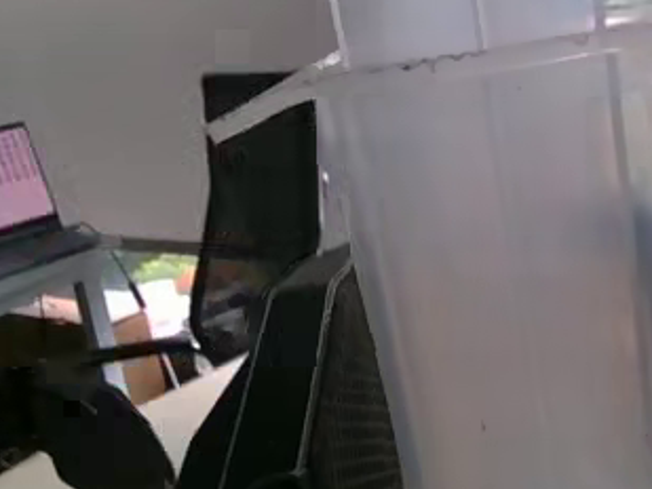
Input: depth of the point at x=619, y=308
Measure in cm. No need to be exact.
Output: 8 centimetres
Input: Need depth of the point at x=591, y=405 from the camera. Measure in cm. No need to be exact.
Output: 8 centimetres
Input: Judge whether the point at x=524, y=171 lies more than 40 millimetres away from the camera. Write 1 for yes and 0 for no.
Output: 1
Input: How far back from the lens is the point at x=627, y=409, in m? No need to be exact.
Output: 0.08 metres
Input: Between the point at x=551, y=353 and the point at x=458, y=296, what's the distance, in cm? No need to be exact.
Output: 1 centimetre
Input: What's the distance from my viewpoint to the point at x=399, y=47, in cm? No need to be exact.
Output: 8 centimetres
